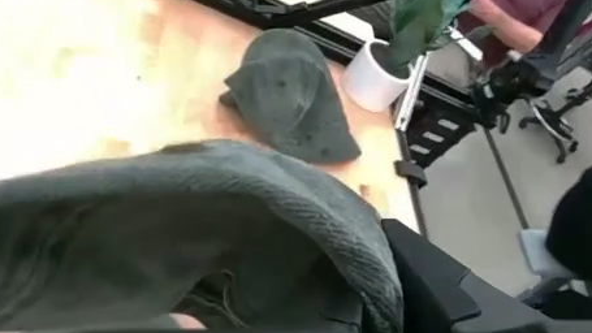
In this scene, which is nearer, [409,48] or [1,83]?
[1,83]

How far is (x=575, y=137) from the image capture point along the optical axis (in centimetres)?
349.5

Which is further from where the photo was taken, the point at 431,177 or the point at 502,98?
the point at 431,177

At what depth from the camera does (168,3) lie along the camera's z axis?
59.4 cm

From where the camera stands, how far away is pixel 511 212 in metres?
2.349

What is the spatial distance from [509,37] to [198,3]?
4.466 feet

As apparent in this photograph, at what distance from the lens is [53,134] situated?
404 millimetres

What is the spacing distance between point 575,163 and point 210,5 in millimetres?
3515

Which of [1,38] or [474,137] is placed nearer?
[1,38]

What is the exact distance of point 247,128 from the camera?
52.5cm

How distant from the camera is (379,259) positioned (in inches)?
2.91

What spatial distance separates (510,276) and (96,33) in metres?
2.103

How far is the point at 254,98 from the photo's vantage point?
0.501 m

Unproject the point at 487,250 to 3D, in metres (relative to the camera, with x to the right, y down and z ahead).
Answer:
(0.959, 0.421, 2.042)

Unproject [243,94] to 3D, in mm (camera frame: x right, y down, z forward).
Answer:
(-60, -85, 501)

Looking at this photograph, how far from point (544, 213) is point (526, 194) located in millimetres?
159

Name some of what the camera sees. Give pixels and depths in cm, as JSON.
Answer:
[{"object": "table", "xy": [78, 65], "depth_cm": 46.2}]

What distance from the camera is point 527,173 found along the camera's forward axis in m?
2.709
